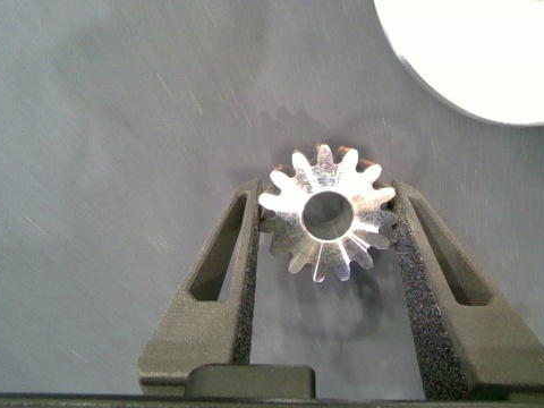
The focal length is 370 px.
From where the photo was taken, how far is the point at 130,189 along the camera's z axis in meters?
0.163

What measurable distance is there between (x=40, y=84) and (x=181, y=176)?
0.229ft

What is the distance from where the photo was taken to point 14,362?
174 mm

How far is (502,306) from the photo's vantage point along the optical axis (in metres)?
0.074

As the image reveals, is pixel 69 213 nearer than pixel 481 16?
No

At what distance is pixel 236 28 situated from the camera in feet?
0.505

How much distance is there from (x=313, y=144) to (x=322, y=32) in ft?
0.154

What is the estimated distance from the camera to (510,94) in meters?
0.146

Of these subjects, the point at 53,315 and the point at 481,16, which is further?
the point at 53,315

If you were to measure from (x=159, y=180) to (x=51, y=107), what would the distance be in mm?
54

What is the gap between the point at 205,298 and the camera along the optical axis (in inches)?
3.29

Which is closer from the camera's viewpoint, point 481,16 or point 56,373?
point 481,16

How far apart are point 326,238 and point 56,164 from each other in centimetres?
12.1

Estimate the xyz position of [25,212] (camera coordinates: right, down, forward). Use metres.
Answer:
(-0.107, 0.004, 0.165)

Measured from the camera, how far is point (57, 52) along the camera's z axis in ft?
0.515

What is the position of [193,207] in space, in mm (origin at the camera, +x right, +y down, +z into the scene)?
(-34, 2, 163)

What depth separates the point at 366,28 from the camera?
0.152 meters

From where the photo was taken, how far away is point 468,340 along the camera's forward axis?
0.068 metres

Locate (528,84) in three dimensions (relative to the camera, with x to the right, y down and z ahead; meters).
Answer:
(0.107, -0.050, 0.145)

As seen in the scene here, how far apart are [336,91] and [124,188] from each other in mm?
100

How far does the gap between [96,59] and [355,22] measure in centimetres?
10.9
